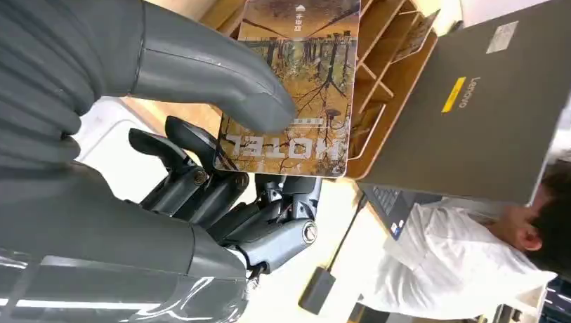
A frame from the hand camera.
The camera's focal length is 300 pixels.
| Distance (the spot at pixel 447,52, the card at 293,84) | 538 mm. |
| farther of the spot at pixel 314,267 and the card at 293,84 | The spot at pixel 314,267. |
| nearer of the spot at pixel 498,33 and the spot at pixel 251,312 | The spot at pixel 251,312. |
